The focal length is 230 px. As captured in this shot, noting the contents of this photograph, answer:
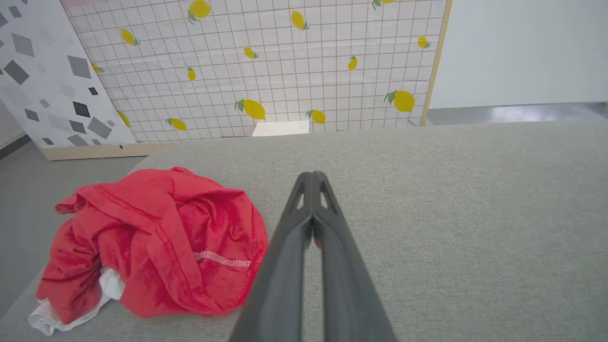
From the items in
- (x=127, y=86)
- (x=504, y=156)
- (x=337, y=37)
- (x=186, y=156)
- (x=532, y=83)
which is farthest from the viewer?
(x=532, y=83)

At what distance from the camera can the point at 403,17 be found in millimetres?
723

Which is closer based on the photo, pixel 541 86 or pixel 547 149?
pixel 547 149

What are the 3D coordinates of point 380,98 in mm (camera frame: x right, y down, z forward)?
(294, -244, 882)

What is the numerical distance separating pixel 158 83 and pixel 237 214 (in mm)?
861

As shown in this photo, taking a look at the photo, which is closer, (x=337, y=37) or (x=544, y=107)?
(x=337, y=37)

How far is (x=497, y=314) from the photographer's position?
17.4 centimetres

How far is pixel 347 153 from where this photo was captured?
36.4cm

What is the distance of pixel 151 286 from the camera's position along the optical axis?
6.69 inches

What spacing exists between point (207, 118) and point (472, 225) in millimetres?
947

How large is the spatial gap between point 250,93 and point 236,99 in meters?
0.062

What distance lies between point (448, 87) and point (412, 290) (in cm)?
108.9

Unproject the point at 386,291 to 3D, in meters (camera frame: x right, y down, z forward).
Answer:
(0.072, 0.112, 0.196)

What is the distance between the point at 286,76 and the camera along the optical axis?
843 mm

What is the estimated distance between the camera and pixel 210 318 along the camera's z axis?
19.3 cm

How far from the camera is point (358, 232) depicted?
244 millimetres

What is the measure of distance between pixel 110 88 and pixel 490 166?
46.90 inches

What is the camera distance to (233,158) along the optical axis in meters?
0.385

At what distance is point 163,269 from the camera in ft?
0.542

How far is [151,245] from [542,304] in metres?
0.312

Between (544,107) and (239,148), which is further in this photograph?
(544,107)

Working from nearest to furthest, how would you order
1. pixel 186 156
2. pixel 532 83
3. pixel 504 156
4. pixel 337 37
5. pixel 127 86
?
1. pixel 504 156
2. pixel 186 156
3. pixel 337 37
4. pixel 127 86
5. pixel 532 83

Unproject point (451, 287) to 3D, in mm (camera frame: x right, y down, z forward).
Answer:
(127, 108, 193)
